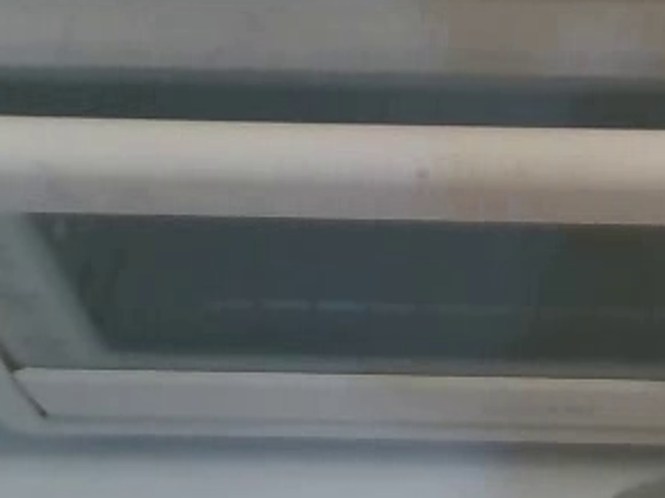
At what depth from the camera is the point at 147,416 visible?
542 millimetres

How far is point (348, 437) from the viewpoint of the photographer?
545 millimetres

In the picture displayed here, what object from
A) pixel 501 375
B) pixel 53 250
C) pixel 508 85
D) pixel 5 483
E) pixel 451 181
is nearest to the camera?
pixel 451 181

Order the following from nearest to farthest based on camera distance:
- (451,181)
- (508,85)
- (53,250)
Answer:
1. (451,181)
2. (508,85)
3. (53,250)

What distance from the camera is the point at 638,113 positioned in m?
0.35

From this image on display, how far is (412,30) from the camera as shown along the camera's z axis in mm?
330

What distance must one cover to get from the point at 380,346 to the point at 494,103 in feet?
0.65

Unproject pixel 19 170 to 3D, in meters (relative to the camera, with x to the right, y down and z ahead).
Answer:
(-0.067, -0.017, 0.309)

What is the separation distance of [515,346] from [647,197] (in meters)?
0.24

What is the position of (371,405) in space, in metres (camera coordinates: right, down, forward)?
(0.015, 0.059, 0.523)

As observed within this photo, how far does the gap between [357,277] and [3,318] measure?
132 millimetres

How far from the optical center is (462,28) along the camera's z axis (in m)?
0.33

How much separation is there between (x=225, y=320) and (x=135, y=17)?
0.696ft

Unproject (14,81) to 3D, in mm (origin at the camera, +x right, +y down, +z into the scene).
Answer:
(-79, -43, 361)

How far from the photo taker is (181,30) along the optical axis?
13.29 inches

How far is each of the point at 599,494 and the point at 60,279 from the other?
0.23 m

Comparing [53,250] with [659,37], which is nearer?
[659,37]

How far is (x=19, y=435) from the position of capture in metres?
0.59

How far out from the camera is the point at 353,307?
53.5 centimetres

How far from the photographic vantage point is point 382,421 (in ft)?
1.75

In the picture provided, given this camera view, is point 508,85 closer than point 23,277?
Yes

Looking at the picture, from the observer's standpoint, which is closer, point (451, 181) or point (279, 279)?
point (451, 181)

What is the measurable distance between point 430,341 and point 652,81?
0.699 ft
